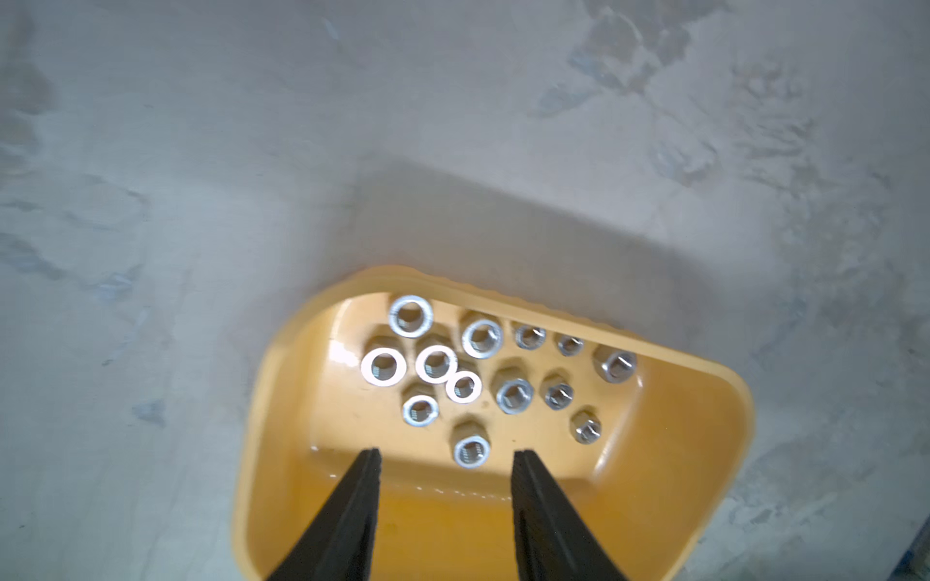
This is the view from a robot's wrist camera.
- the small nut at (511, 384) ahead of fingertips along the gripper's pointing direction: 8.7 cm
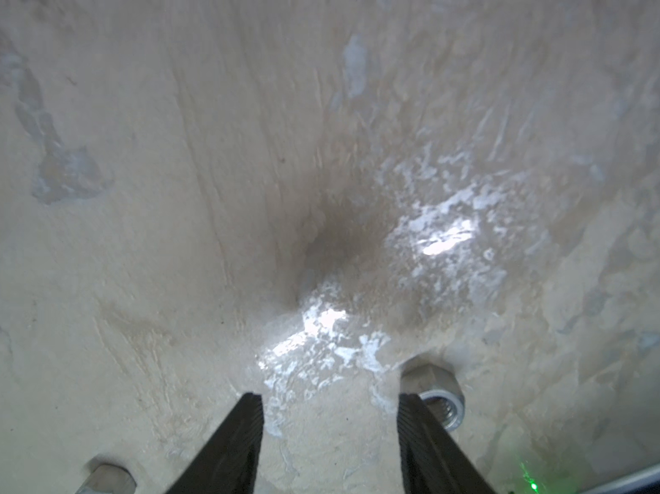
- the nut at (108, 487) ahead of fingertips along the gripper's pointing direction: 2.0 cm
